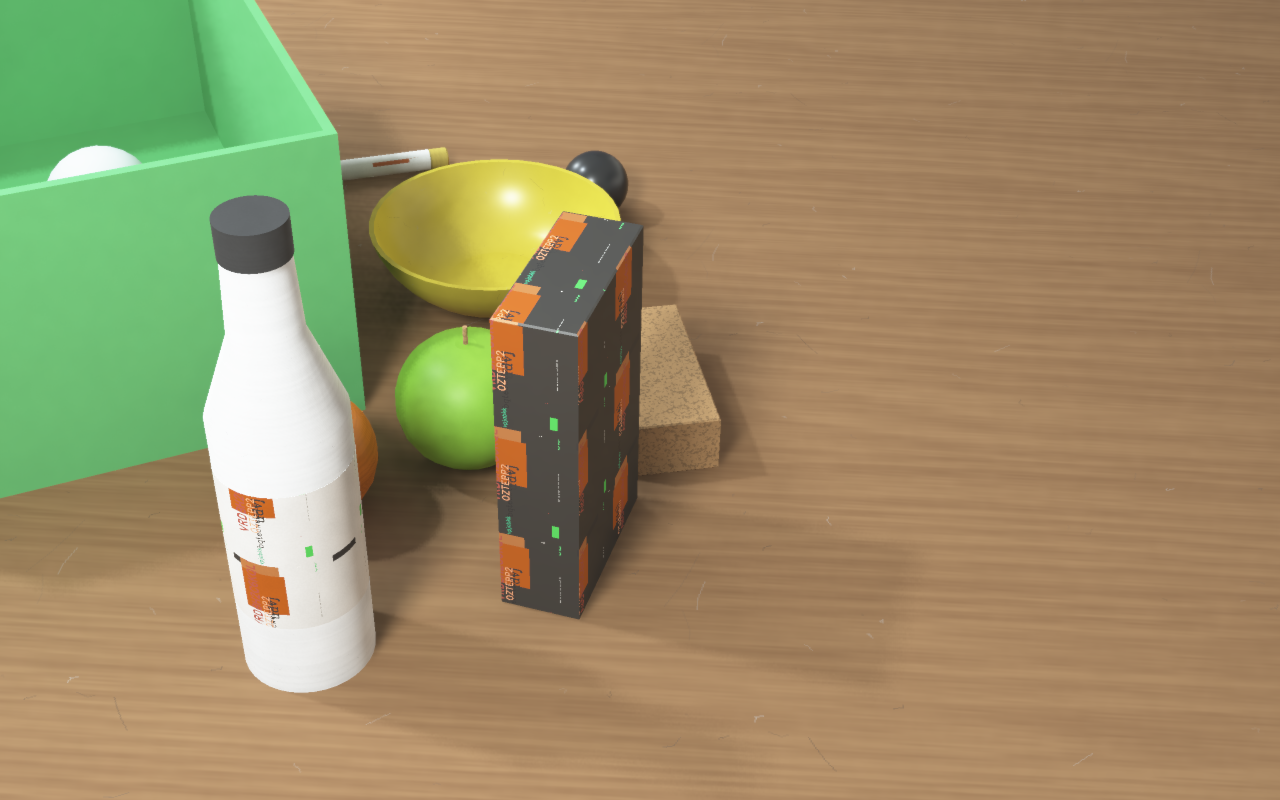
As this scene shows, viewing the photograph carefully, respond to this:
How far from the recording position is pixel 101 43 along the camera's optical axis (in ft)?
3.698

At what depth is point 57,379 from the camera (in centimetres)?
82.9

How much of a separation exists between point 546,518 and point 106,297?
24.7cm

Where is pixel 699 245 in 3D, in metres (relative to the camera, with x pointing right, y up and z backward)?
(0.038, 0.098, -1.060)

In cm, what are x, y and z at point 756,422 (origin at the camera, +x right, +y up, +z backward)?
(6.4, -1.2, -91.6)

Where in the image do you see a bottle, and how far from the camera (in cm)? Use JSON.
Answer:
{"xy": [284, 465], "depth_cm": 67.3}

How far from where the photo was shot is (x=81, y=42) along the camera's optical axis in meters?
1.121

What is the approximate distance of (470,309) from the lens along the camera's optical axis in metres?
0.953

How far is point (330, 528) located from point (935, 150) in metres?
0.614

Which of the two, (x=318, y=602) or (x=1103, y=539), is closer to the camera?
(x=318, y=602)

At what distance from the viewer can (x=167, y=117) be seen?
1.176 meters

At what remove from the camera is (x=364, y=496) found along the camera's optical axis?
86.0 cm

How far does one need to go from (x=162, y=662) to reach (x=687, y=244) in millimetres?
444

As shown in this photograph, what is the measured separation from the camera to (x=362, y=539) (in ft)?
2.405

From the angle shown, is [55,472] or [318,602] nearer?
[318,602]

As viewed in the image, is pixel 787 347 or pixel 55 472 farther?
pixel 787 347

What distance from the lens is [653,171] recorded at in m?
1.134

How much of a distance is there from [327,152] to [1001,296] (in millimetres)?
428
